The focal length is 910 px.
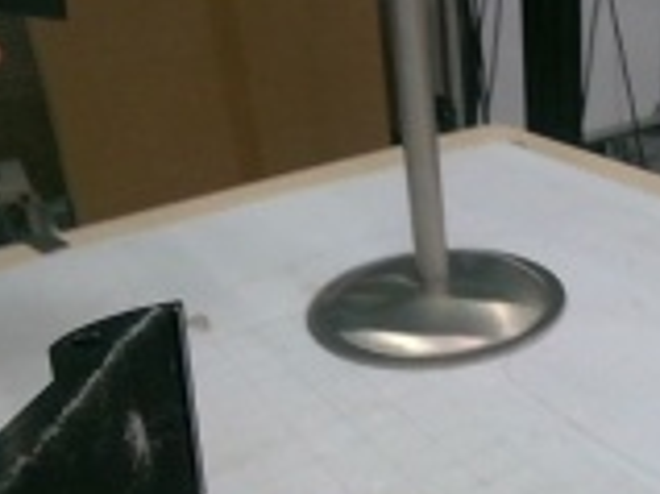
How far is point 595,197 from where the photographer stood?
2.122 ft

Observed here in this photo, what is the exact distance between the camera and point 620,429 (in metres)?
0.383

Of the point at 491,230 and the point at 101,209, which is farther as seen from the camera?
the point at 101,209

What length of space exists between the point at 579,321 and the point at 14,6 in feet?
1.069

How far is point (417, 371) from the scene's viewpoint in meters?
0.454

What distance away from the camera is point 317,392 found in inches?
17.76

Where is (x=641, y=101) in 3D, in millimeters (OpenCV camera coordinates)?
(986, -461, 2782)

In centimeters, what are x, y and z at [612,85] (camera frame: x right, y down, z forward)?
(85.7, -49.1, 268.1)

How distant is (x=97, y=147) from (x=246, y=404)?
65.61 inches

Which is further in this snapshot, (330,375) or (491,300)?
(491,300)

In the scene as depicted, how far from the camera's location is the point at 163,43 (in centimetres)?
200.4

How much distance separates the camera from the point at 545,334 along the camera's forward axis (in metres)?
0.471

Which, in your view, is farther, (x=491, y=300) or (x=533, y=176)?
(x=533, y=176)

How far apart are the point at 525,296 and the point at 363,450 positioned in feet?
0.511

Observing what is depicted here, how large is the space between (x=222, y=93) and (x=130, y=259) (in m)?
1.476

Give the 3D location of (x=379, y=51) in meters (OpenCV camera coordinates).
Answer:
(0.127, -0.461, 2.188)

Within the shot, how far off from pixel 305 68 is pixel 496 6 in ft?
1.566

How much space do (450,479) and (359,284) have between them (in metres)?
0.198

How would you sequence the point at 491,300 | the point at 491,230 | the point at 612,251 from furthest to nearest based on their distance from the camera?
the point at 491,230 > the point at 612,251 > the point at 491,300

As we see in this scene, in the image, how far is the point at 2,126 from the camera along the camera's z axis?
258.8 cm

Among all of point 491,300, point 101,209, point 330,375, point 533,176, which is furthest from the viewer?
point 101,209

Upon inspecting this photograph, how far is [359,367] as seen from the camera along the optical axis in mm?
468

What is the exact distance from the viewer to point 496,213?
2.110 ft
